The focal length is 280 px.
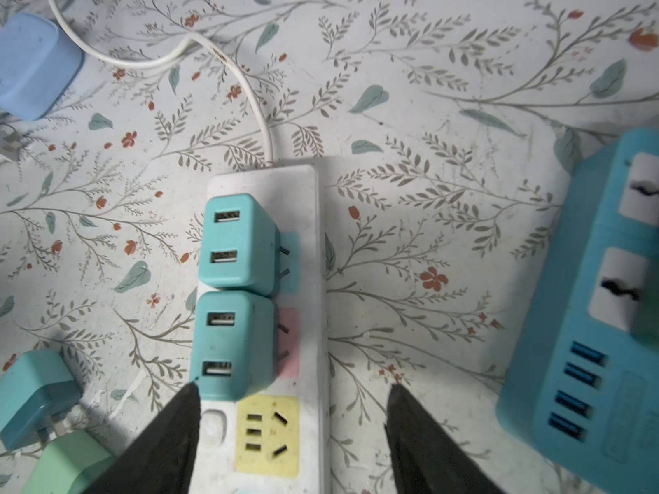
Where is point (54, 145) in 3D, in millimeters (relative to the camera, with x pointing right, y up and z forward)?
(-277, 96, 243)

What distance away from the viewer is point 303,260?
16.1 cm

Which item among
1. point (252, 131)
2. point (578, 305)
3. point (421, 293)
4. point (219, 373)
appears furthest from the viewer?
point (252, 131)

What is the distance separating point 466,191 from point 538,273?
0.195ft

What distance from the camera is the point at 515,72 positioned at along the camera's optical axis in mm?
210

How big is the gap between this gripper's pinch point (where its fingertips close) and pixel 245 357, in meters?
0.026

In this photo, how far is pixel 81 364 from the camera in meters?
0.190

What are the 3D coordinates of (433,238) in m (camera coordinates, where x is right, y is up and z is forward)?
(0.065, 0.005, 0.188)

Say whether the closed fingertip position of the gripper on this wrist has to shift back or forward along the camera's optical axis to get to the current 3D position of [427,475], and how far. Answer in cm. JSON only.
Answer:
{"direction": "back", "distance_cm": 1.7}

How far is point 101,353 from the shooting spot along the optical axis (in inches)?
7.49

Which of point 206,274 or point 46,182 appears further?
point 46,182

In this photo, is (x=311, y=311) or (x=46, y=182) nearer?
(x=311, y=311)

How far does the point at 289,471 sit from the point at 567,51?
30.0cm

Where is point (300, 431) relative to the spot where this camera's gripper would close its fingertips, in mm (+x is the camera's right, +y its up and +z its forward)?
(-2, -39, 47)

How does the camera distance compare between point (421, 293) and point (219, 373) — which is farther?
point (421, 293)

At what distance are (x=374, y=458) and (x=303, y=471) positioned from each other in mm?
46

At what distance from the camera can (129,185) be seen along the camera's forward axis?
0.222m

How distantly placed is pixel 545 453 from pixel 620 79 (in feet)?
0.706

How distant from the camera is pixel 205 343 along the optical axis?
109 millimetres

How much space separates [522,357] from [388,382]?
0.229ft

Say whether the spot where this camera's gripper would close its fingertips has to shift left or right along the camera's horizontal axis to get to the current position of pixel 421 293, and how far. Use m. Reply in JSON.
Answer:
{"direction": "right", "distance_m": 0.069}

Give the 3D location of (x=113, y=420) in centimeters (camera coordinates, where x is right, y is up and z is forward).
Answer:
(-15.2, -11.5, 17.9)

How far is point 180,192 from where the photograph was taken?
21.6 centimetres

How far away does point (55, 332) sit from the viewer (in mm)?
198

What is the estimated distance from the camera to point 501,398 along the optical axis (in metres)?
0.162

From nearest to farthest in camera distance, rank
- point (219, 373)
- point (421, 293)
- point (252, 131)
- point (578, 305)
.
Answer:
point (219, 373), point (578, 305), point (421, 293), point (252, 131)

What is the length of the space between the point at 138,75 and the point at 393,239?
0.287 m
